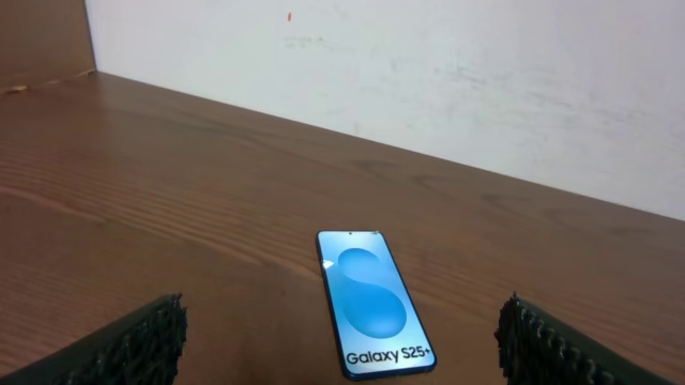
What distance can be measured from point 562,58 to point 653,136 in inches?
7.97

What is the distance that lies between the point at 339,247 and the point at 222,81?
1.364 feet

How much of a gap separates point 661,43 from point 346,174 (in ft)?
1.56

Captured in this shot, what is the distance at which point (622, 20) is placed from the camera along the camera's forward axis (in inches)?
18.63

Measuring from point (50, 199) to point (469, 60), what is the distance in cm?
55.5

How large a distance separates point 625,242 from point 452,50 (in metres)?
0.38

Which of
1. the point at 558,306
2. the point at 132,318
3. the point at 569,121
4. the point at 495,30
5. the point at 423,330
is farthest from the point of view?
the point at 569,121

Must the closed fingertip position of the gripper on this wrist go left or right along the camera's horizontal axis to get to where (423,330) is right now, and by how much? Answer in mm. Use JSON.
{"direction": "right", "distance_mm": 65}

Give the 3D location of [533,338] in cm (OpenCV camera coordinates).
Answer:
(4.3, 3.3, 7.8)

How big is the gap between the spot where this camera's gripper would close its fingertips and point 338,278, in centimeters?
22.5

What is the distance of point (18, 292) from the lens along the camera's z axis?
252 millimetres

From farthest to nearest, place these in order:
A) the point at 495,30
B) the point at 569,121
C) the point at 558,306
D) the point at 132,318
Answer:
the point at 569,121 → the point at 495,30 → the point at 558,306 → the point at 132,318

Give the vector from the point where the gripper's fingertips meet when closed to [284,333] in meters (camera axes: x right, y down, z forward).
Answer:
(-0.046, 0.075, 0.174)

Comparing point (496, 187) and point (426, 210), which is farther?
point (496, 187)

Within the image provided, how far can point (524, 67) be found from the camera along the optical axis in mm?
521

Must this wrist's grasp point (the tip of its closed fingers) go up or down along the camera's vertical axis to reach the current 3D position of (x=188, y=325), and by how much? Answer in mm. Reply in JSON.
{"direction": "down", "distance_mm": 66}

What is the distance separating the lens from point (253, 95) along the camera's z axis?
2.005 feet

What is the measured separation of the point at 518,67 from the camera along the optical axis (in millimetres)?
522

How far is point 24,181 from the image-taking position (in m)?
0.35

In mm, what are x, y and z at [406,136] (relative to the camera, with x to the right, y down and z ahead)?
(106, -98, 605)

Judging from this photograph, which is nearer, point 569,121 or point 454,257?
point 454,257

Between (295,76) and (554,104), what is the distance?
41.7 centimetres

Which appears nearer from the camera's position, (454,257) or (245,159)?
(454,257)

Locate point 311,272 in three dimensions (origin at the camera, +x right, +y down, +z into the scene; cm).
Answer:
(-3.2, 7.5, 32.9)

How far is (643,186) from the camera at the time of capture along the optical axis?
0.59m

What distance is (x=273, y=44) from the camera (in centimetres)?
56.2

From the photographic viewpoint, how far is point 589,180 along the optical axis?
0.59 metres
